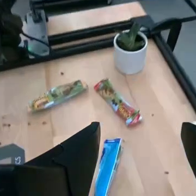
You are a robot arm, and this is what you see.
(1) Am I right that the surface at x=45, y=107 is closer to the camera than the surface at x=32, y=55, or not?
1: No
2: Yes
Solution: 2
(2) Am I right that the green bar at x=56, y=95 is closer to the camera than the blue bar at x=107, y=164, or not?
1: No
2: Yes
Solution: 1
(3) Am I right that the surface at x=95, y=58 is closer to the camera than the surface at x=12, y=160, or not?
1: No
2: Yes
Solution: 1
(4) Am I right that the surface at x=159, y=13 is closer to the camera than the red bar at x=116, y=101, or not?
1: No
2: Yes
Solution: 1
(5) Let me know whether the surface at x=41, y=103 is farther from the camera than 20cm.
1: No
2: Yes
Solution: 2
